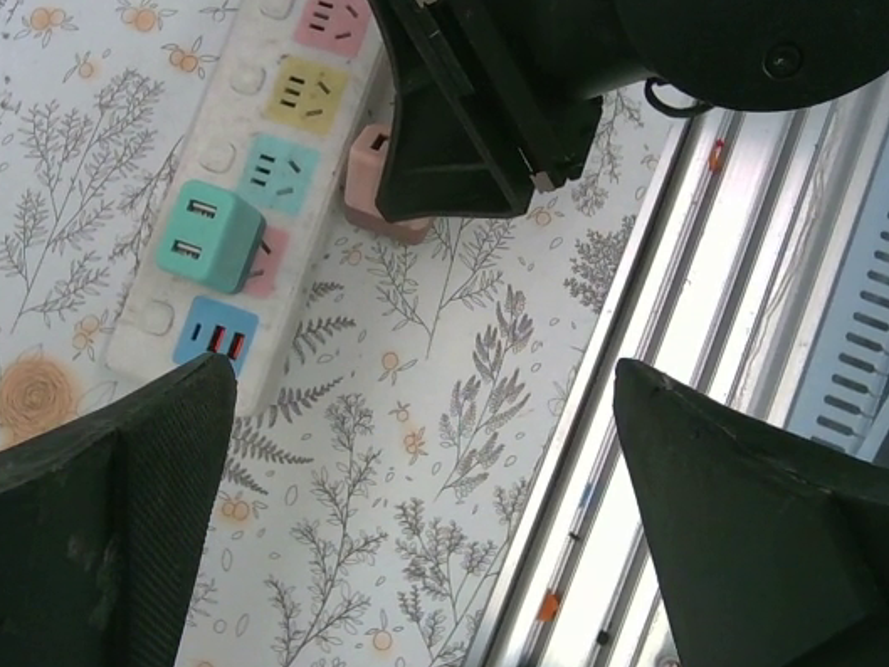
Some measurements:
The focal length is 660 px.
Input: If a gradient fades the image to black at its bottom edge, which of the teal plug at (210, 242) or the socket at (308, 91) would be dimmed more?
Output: The teal plug
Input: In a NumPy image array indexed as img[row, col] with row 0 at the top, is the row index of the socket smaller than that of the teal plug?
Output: Yes
